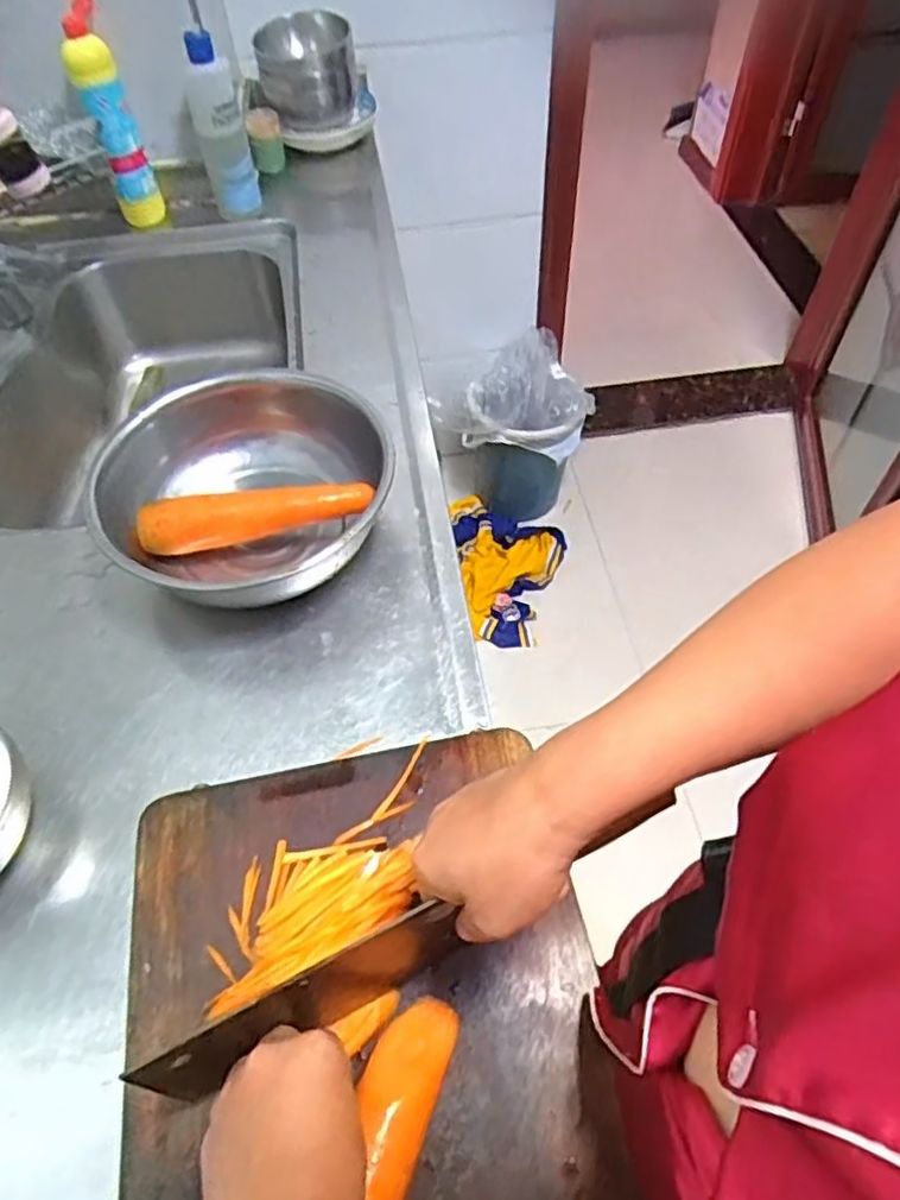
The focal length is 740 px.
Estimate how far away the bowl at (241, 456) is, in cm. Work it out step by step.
Edge pixels: (86, 489), (389, 489)
Actual span ~ 27.4 cm
Apparent span = 389 - 86 = 303 px
Depth = focal length * actual span / apparent span = 740 * 27.4 / 303 = 66.9 cm
